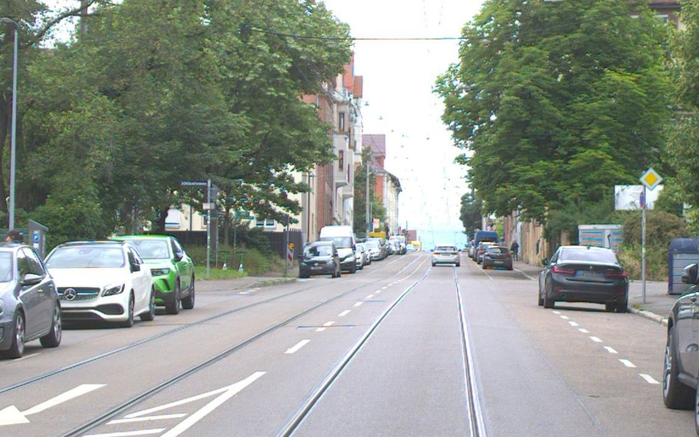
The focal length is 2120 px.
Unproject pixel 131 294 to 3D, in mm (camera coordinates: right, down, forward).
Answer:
(-3560, 1238, 34587)

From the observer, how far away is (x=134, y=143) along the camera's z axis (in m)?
70.7

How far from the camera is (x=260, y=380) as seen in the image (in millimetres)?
21498

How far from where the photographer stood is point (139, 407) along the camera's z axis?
18.8m

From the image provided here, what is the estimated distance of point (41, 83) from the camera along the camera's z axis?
7314 cm

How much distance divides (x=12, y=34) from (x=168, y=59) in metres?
6.24

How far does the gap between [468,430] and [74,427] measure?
307 cm

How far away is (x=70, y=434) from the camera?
1600cm

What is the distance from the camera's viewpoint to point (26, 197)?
73.8 metres

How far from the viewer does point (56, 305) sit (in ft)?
90.9

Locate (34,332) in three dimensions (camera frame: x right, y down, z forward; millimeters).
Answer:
(-3965, 1429, 26618)

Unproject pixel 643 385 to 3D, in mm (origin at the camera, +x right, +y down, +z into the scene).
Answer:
(3083, 1743, 22218)

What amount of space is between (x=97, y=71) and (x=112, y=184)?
435 cm

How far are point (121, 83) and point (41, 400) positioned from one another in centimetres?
5254

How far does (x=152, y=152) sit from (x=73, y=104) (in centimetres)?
319

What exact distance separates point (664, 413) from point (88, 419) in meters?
5.18

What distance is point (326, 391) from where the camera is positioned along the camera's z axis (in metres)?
20.0

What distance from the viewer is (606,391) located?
2115cm
